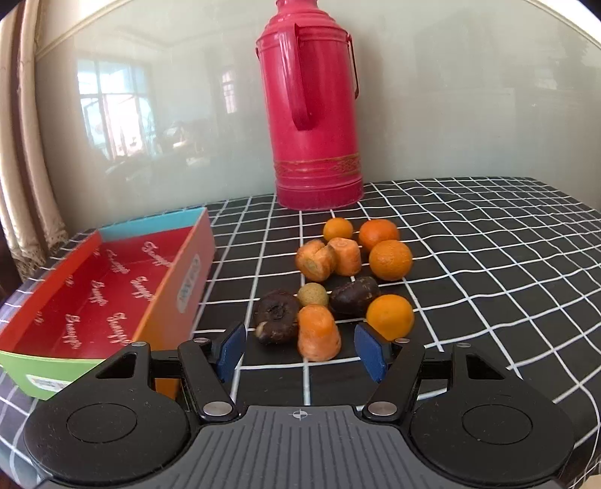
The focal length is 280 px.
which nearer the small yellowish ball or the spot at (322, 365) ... spot at (322, 365)
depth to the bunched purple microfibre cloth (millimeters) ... no bunched purple microfibre cloth visible
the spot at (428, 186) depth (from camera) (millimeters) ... 471
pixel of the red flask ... (314, 113)
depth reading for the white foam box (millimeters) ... not visible
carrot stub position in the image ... (319, 333)
